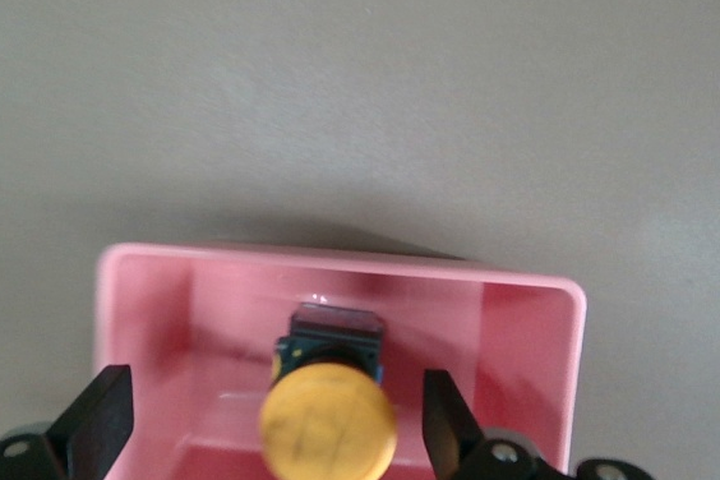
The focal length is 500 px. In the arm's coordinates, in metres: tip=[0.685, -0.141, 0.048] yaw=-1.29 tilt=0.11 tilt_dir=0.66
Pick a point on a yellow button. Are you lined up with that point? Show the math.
Yellow button: pixel (327, 416)
Where the gripper would land: (282, 380)
Offset right in the picture ≈ 0.015 m
Offset up in the picture ≈ 0.002 m
Picture right, in the arm's axes = (cos(yaw), sin(yaw)) = (cos(-1.29), sin(-1.29)) = (0.277, -0.961)
Picture up, in the arm's axes = (-sin(yaw), cos(yaw)) = (0.961, 0.277)
Move = offset right · picture right + offset up · picture up = 0.015 · (0.277, -0.961) + 0.002 · (0.961, 0.277) = (0.006, -0.014) m
New position = tip + move = (0.685, -0.141) + (0.006, -0.014) = (0.691, -0.155) m
Length of the move = √(0.006² + (-0.014)²) = 0.015 m
Lined up (within 0.02 m)? 0.015 < 0.02, so yes
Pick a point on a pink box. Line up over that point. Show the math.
Pink box: pixel (197, 314)
Where the gripper would land: (282, 380)
Offset right in the picture ≈ -0.042 m
Offset up in the picture ≈ 0.010 m
Picture right, in the arm's axes = (cos(yaw), sin(yaw)) = (cos(-1.29), sin(-1.29)) = (0.277, -0.961)
Picture up, in the arm's axes = (-sin(yaw), cos(yaw)) = (0.961, 0.277)
Move = offset right · picture right + offset up · picture up = -0.042 · (0.277, -0.961) + 0.010 · (0.961, 0.277) = (-0.002, 0.043) m
New position = tip + move = (0.685, -0.141) + (-0.002, 0.043) = (0.683, -0.098) m
Length of the move = √((-0.002)² + 0.043²) = 0.043 m
Lined up to begin with (within 0.02 m)? 0.043 ≥ 0.02, so no
